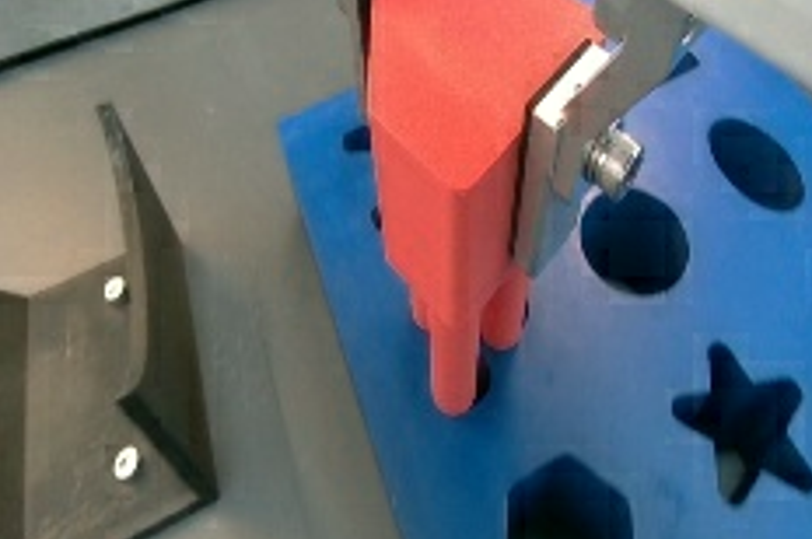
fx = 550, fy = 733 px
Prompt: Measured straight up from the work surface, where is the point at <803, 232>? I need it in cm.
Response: 4.9

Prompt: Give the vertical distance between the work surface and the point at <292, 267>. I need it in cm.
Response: 0.0

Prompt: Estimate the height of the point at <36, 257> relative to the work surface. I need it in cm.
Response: 0.0

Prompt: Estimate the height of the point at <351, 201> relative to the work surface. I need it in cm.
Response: 5.0

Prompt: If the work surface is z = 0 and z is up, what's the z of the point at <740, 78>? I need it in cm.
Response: 5.0

